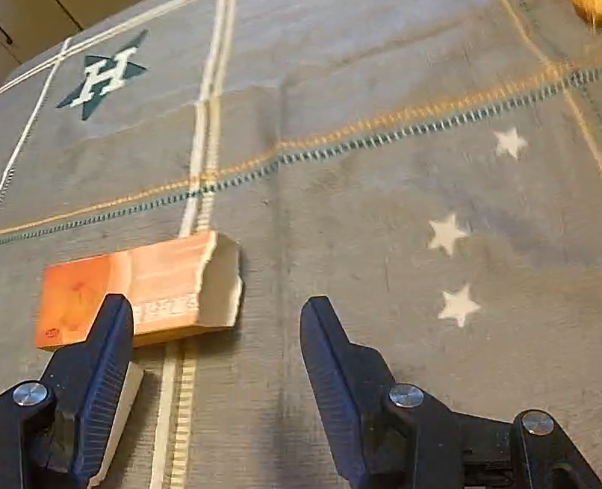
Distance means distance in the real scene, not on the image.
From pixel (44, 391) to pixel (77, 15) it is 1754 mm.
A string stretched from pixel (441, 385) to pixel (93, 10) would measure 1711 mm.
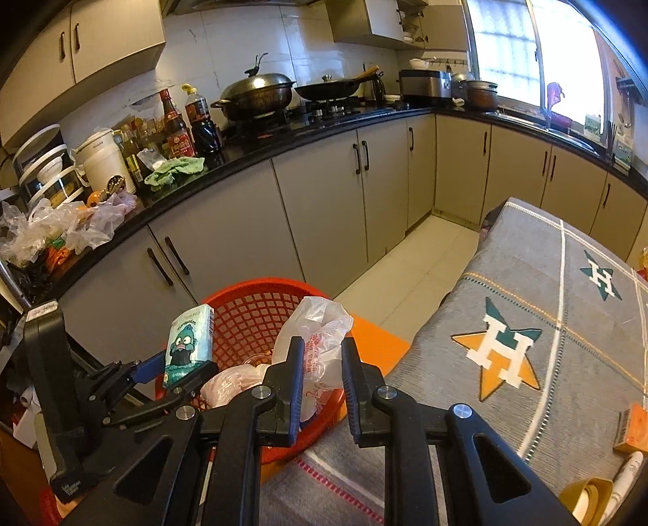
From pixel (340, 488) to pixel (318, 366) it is 103 mm.
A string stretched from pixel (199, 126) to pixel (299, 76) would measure 803 mm.
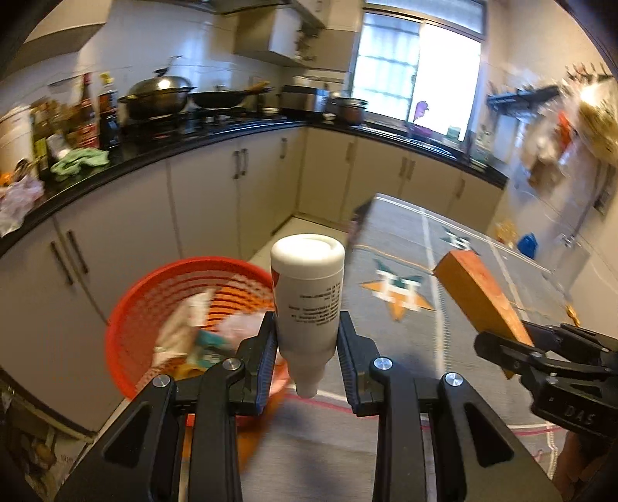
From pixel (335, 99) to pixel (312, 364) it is 1989 mm.
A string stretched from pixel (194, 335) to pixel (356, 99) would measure 1916 mm.
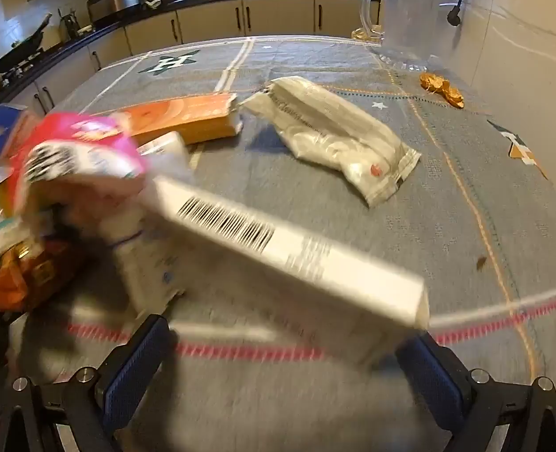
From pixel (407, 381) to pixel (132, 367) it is 108 mm.
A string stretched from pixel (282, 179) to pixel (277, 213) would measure 24 mm.
